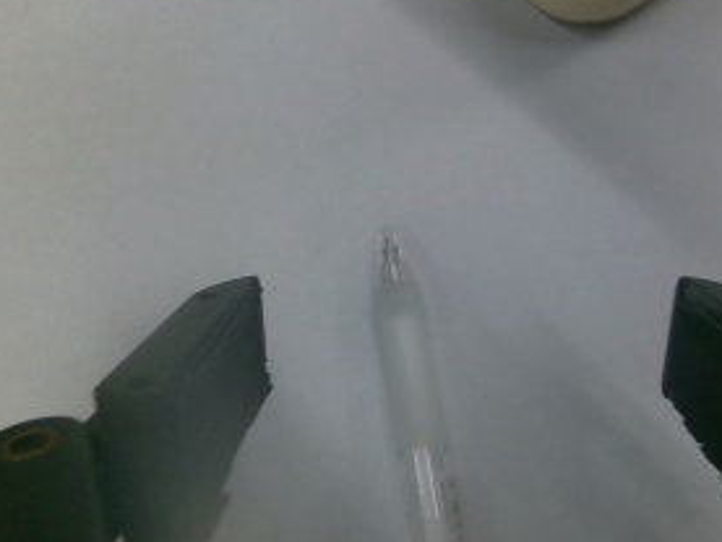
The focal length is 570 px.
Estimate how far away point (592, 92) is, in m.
0.16
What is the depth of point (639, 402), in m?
0.13
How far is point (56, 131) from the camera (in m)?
0.17
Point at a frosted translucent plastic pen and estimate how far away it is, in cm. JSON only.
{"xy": [400, 313], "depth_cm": 14.4}
